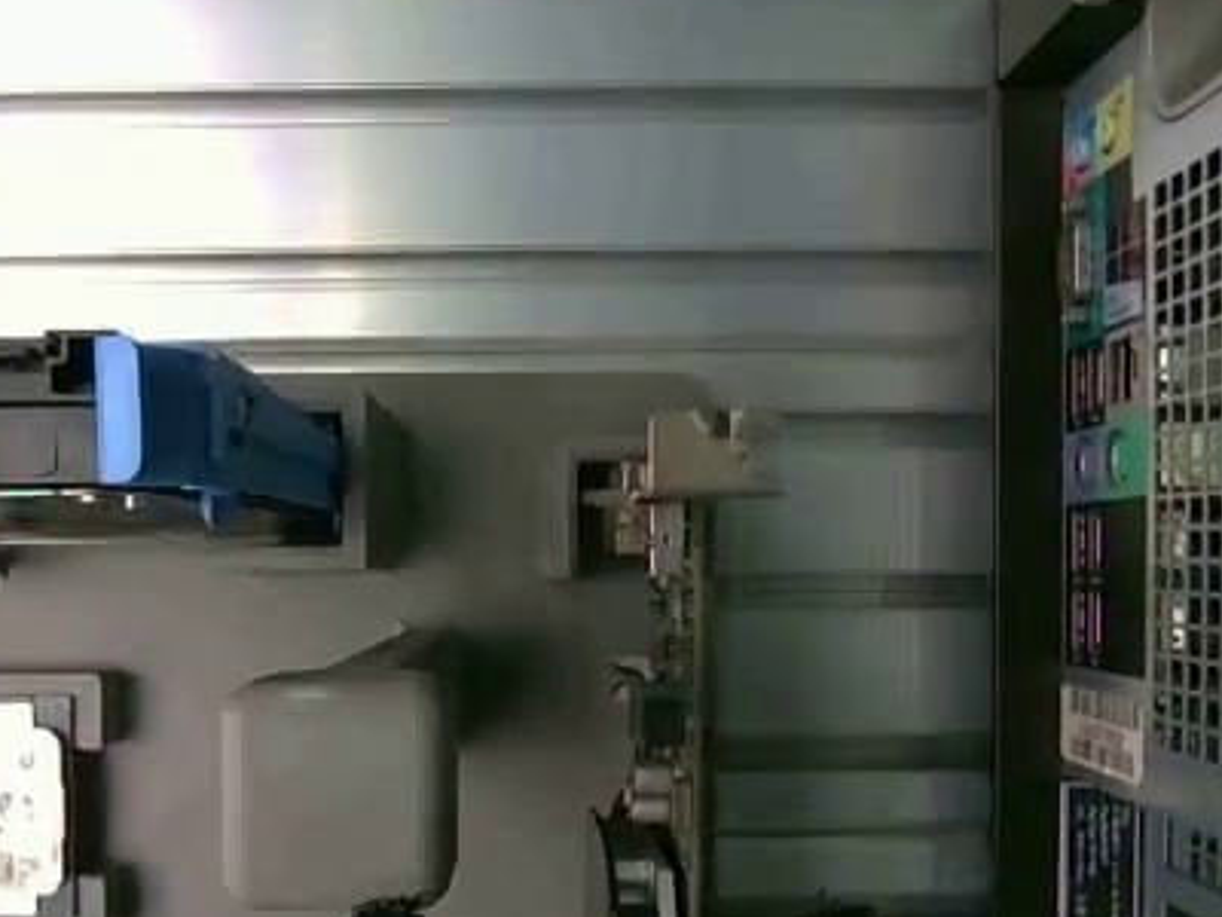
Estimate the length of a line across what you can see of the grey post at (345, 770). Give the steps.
Physical span ≈ 3.0 cm
Opposite edges: (221, 770), (456, 770)
Span in pixels = 456 - 221 = 235 px
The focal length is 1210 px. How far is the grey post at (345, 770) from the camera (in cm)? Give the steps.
Depth = focal length × physical span / span in pixels = 1210 × 3.0 / 235 = 15.4 cm
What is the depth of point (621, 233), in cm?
29.5
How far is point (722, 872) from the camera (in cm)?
29.9
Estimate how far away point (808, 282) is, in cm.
29.5
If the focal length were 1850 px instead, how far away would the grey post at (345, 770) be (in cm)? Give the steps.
Depth = focal length × physical span / span in pixels = 1850 × 3.0 / 235 = 23.6 cm
